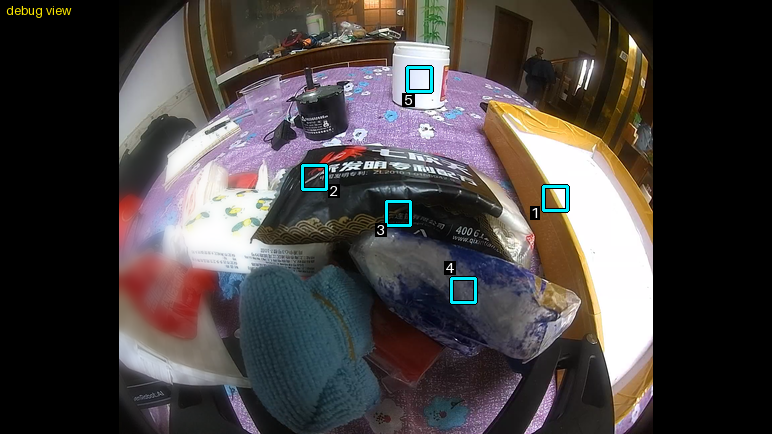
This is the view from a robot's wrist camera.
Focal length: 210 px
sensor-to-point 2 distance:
77 mm
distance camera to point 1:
101 mm
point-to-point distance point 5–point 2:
251 mm
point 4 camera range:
61 mm
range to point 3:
77 mm
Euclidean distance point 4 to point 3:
36 mm
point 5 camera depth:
229 mm
